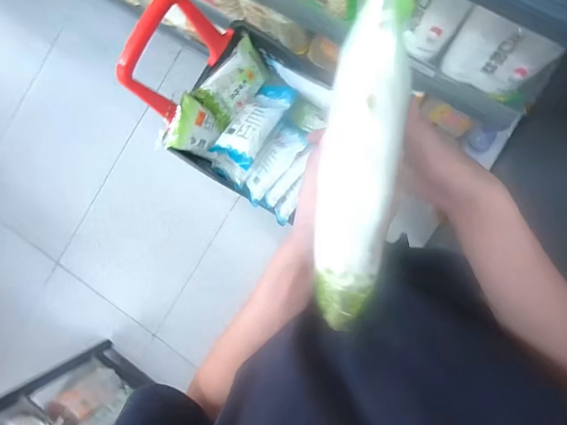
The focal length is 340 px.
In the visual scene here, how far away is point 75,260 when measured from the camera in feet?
5.74

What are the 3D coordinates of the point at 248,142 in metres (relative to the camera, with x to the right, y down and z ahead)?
(-0.096, -0.192, 0.934)

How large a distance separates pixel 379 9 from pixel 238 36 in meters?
0.83

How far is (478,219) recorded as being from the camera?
33.3 cm

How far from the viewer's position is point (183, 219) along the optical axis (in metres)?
1.70

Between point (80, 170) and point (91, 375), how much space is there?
1302 mm

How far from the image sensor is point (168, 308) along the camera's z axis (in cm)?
171.4

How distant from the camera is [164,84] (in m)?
1.57

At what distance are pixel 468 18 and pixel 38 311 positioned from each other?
7.451 ft

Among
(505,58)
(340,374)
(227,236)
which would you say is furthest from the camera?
(227,236)

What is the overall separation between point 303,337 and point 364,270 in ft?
0.41

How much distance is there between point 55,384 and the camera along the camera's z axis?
1349 millimetres

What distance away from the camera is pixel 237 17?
3.354 feet

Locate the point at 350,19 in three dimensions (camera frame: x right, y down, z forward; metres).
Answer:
(0.128, -0.368, 0.642)

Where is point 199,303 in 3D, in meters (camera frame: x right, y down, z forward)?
(-0.420, 0.456, 1.684)

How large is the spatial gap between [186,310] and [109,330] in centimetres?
46.2

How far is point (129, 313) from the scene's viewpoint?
173.4cm

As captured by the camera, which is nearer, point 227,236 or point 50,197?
point 227,236

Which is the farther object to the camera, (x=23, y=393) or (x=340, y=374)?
(x=23, y=393)

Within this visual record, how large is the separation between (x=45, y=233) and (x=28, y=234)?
109 millimetres

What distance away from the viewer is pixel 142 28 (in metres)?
0.70

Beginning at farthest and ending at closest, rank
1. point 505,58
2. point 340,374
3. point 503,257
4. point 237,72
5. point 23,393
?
point 23,393
point 237,72
point 505,58
point 503,257
point 340,374
